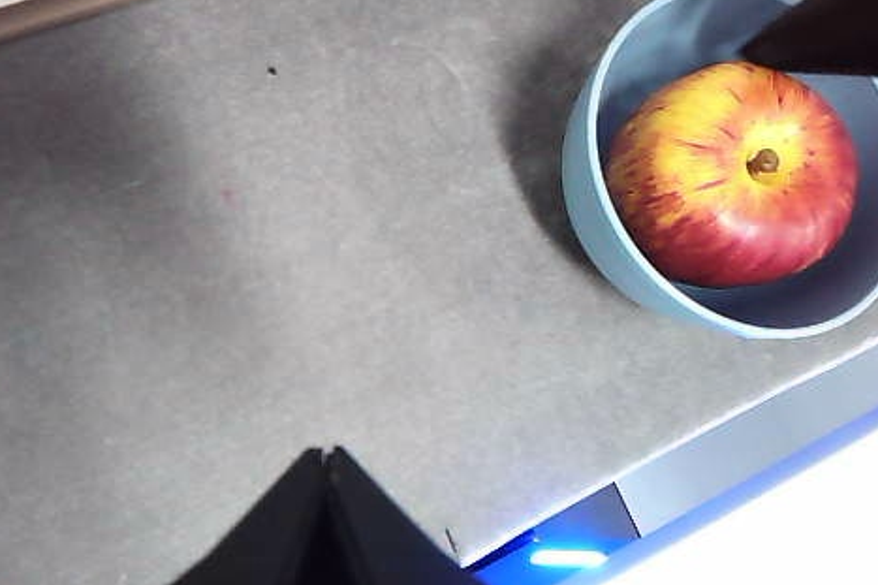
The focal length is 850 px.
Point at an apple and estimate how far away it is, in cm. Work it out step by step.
Pixel: (734, 164)
Edges: (685, 78), (784, 274)
Size in pixels = √((784 - 685)² + (274 - 78)²) = 220 px
Physical size ≈ 7.1 cm
Distance from the camera = focal length × physical size / size in pixels = 850 × 7.1 / 220 = 27.4 cm
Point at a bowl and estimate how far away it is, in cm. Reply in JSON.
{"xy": [696, 27], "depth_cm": 30.5}
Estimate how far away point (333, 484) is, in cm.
11.5
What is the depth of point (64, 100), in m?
0.293
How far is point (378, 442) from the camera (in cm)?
29.2
